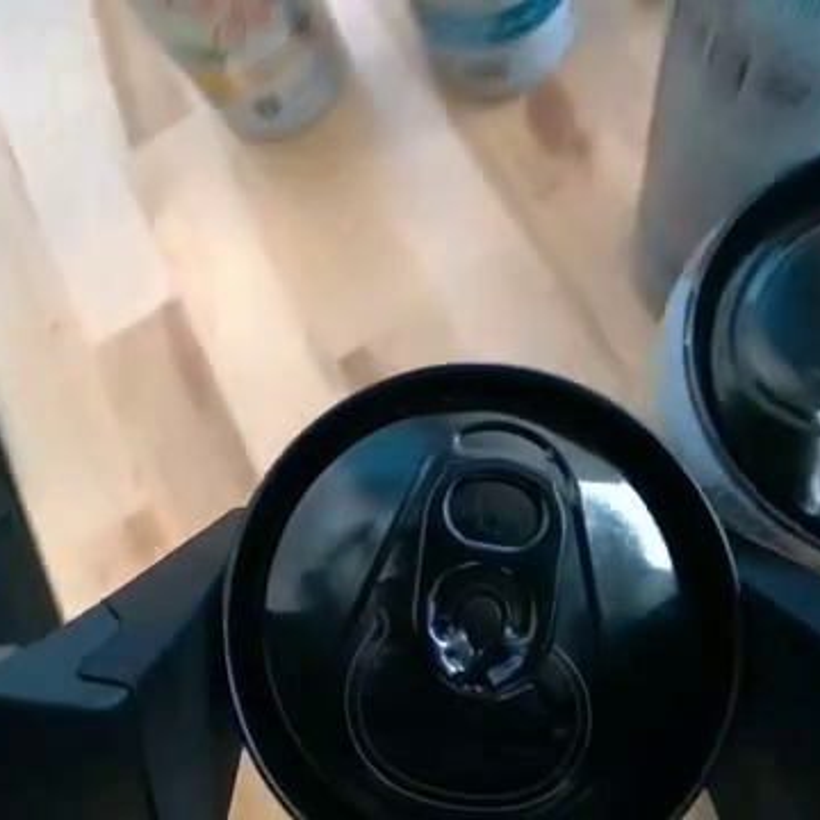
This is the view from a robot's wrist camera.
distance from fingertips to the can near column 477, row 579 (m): 0.033
